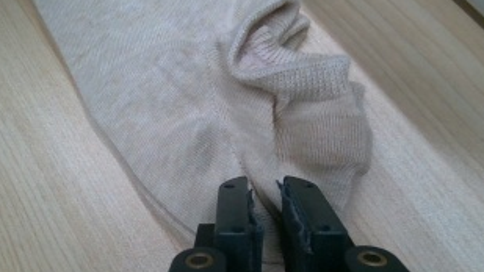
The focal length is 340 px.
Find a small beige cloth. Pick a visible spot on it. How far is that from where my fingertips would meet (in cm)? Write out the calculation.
Where the fingertips would meet: at (264, 201), depth ≈ 11.2 cm
Small beige cloth: at (218, 107), depth ≈ 10.5 cm
Forward = object depth - fingertip depth = 10.5 - 11.2 = -0.7 cm
Right of the fingertips ≈ -1.5 cm
Down from the fingertips ≈ -2.9 cm
Distance = √(forward² + right² + down²) = √((-0.7)² + (-1.5)² + (-2.9)²) = 3.3 cm
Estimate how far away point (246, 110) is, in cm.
10.2
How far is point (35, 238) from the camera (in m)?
0.122
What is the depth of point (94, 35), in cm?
13.8
